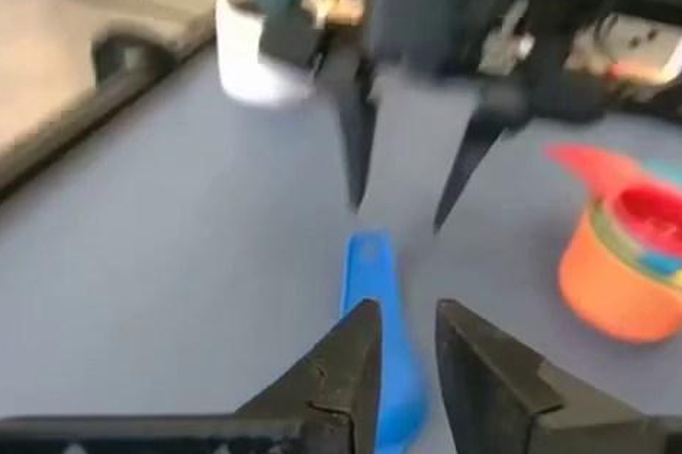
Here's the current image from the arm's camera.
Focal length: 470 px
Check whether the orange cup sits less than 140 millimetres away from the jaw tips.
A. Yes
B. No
B
